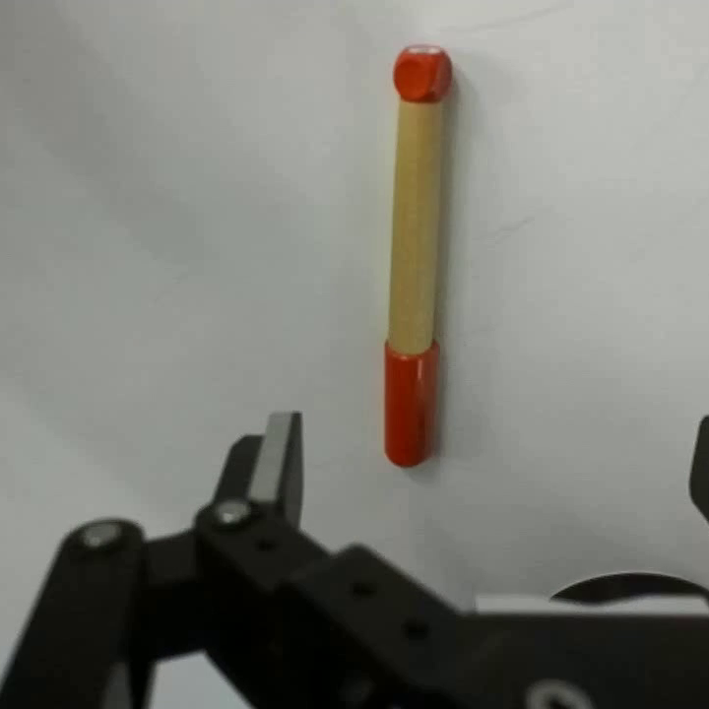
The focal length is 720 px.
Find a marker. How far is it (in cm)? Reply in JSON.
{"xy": [415, 227], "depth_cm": 19.4}
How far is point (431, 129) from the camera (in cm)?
18.0
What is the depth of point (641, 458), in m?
0.241
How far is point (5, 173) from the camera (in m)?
0.212
